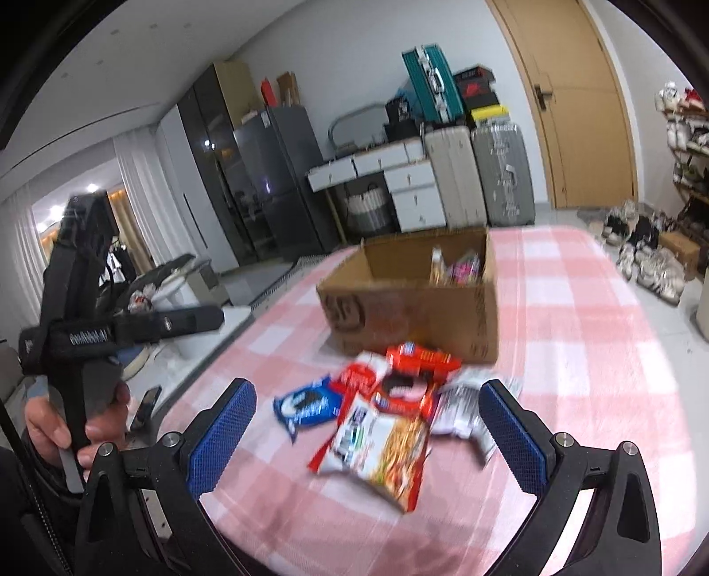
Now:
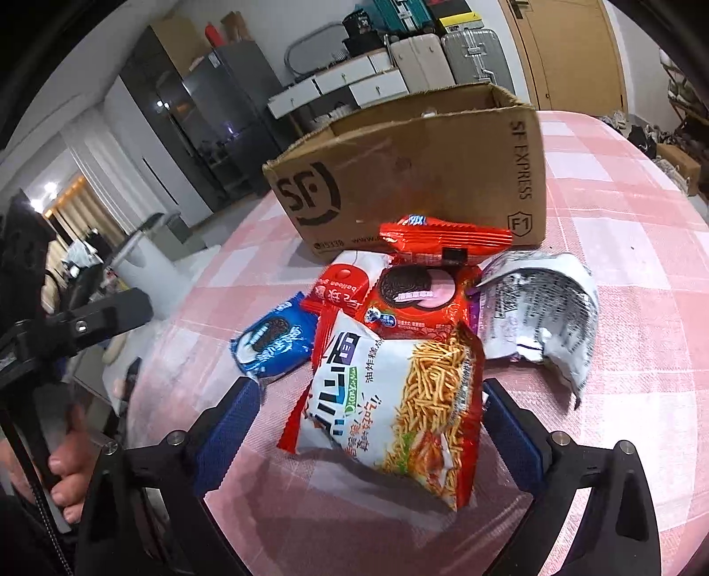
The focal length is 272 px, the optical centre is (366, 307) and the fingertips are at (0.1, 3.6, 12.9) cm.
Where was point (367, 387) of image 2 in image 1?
[368, 437]
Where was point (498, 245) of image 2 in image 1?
[453, 368]
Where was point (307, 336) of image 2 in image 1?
[332, 405]
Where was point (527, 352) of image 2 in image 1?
[461, 431]
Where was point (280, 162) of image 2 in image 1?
[328, 285]
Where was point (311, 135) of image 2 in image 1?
[348, 252]
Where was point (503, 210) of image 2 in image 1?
[467, 341]
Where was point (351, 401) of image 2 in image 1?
[358, 443]
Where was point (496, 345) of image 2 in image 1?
[441, 424]
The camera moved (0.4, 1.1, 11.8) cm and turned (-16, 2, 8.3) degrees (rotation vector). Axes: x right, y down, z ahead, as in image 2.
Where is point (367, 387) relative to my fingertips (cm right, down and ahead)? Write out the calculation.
In image 1: (368, 437)
Lens distortion: too large to triangulate
Depth ≈ 11.8 cm
Right of the camera = (x - centre x) · depth / focal length = (367 - 366) · 11.8 / 272 = 0.0 cm
Down from the camera = (y - centre y) · depth / focal length = (387 - 307) · 11.8 / 272 = 3.5 cm
Offset = (right, down, depth) - fingertips = (0.0, 3.5, 11.8) - (0.1, 3.6, 12.9) = (-0.1, -0.1, -1.1) cm
Between the fingers? yes
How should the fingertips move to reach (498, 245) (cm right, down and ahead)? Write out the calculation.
In image 1: (453, 368)
Lens distortion: too large to triangulate
Depth ≈ 13.0 cm
Right of the camera ≈ 7.1 cm
Down from the camera ≈ -3.3 cm
Offset = (right, down, depth) - fingertips = (7.1, -3.3, 13.0) - (0.1, 3.6, 12.9) = (7.0, -6.9, 0.1) cm
Between the fingers? no
